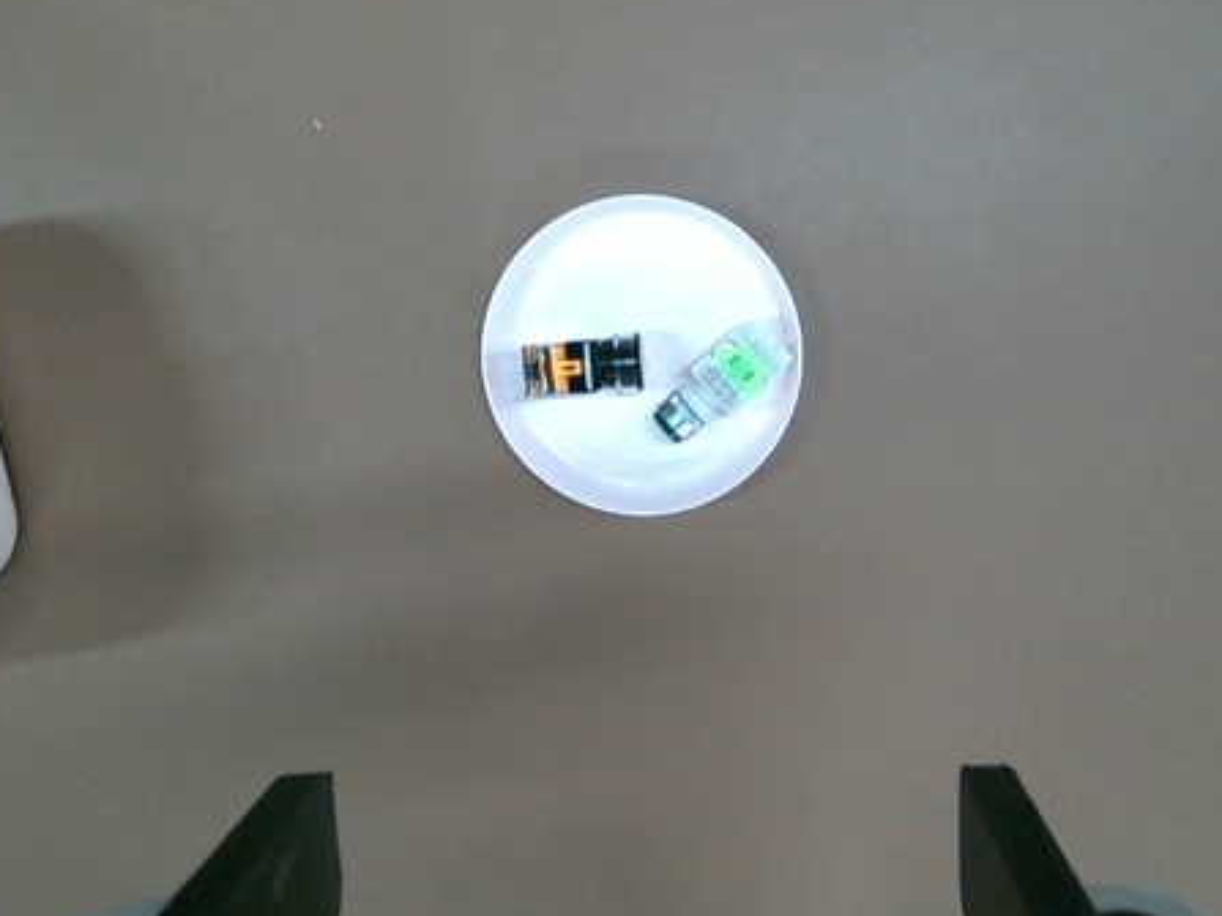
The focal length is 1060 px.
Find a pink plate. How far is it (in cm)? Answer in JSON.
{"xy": [630, 452], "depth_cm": 61.9}
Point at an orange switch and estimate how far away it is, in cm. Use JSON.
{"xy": [575, 367], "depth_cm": 60.5}
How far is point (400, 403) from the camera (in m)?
0.626
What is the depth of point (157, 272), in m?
0.618
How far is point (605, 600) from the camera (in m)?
0.639
